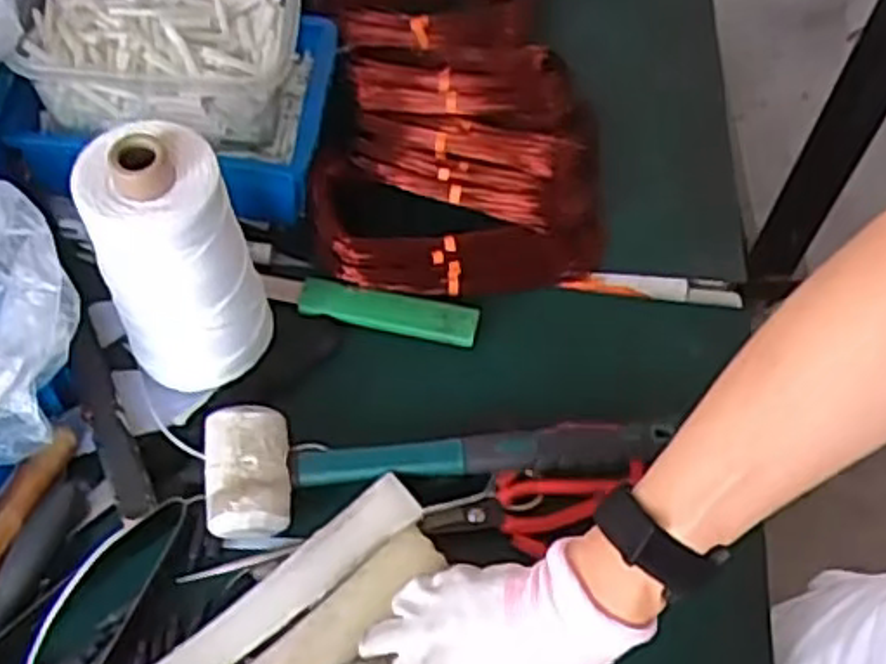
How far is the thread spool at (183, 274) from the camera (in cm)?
54.6
